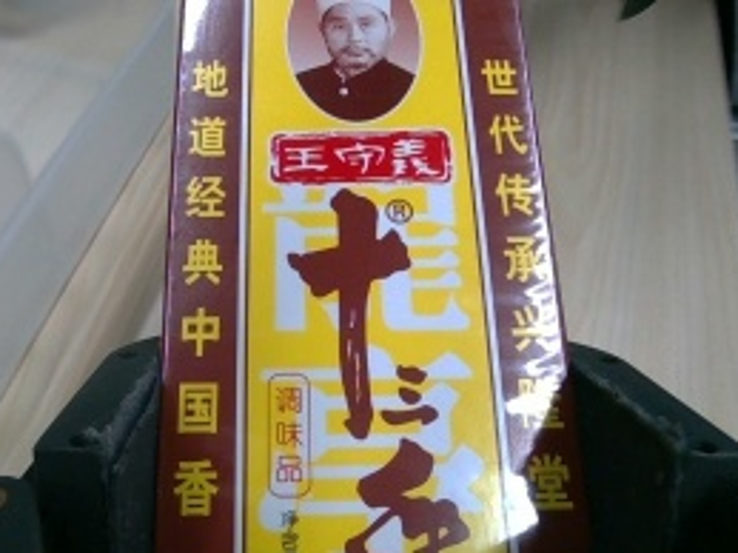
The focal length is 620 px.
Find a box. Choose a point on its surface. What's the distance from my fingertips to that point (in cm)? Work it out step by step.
Where the fingertips would meet: pixel (357, 383), depth ~ 11.4 cm
Box: pixel (374, 505), depth ~ 7.9 cm
Ahead = object depth - fingertip depth = 7.9 - 11.4 = -3.5 cm
Right of the fingertips ~ -0.1 cm
Down from the fingertips ~ 1.3 cm
Distance = sqrt(ahead**2 + right**2 + down**2) = sqrt((-3.5)**2 + (-0.1)**2 + 1.3**2) = 3.7 cm
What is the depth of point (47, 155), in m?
0.24
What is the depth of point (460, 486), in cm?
8.0
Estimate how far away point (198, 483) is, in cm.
8.1
